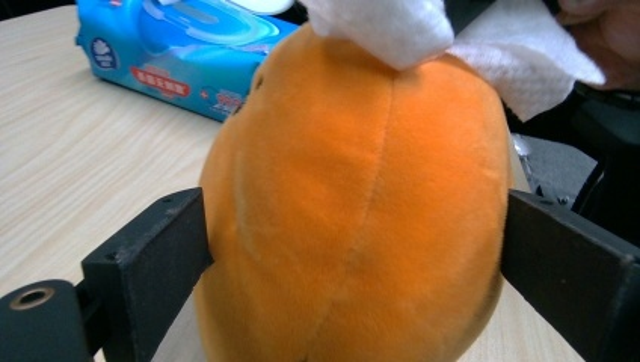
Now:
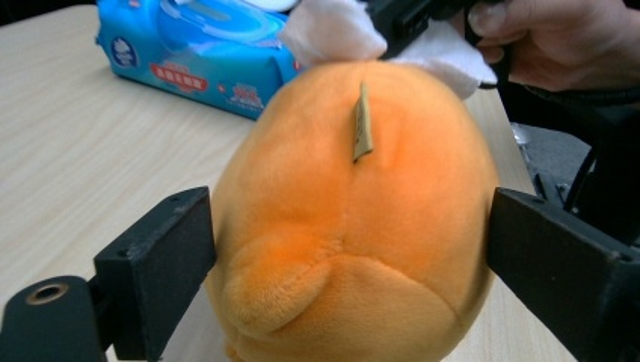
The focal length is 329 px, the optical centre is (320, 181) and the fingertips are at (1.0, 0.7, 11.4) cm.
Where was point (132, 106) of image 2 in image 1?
[110, 110]
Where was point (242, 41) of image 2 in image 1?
[227, 45]
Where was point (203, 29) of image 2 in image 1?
[186, 31]
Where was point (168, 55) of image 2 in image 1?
[149, 57]
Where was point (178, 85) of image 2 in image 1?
[160, 89]
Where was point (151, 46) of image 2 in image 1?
[131, 48]
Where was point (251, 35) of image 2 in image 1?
[238, 39]
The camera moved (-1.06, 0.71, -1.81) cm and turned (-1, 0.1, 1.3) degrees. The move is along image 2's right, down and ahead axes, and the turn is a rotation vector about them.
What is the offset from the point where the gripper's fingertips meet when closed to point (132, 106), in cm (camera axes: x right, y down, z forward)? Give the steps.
In image 1: (110, 110)
Lens distortion: small
Corrected for the turn = (110, 110) rotated by (1, -0.1, -1.3) degrees = (107, 109)
Disparity in x = 107 - 132 = -25 px
Pixels from centre = 107 - 320 = -213 px
Depth = (focal length × move right - pixels from centre × move ahead) / disparity = (329 × (-1.06) - (-213) × (-1.81)) / (-25) = (-348.74 - 385.53) / (-25) = -734.27 / (-25) = 29.4 cm
Right of the camera ≈ -17.0 cm
Down from the camera ≈ -6.8 cm
Offset = (right, down, depth) - fingertips = (-17.0, -6.8, 29.4) - (1.0, 0.7, 11.4) = (-18.0, -7.5, 18.0) cm
Between the fingers? no
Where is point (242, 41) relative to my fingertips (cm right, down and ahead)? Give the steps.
In image 1: (227, 45)
Lens distortion: small
Corrected for the turn = (227, 45) rotated by (1, -0.1, -1.3) degrees = (223, 40)
Disparity in x = 223 - 242 = -19 px
Pixels from centre = 223 - 320 = -97 px
Depth = (focal length × move right - pixels from centre × move ahead) / disparity = (329 × (-1.06) - (-97) × (-1.81)) / (-19) = (-348.74 - 175.57) / (-19) = -524.31 / (-19) = 27.6 cm
Right of the camera = (x - centre x) × depth / focal length = (242 - 320) × 27.6 / 329 = -6.5 cm
Down from the camera = (y - centre y) × depth / focal length = (41 - 181) × 27.6 / 329 = -11.7 cm
Offset = (right, down, depth) - fingertips = (-6.5, -11.7, 27.6) - (1.0, 0.7, 11.4) = (-7.5, -12.4, 16.2) cm
Between the fingers? no
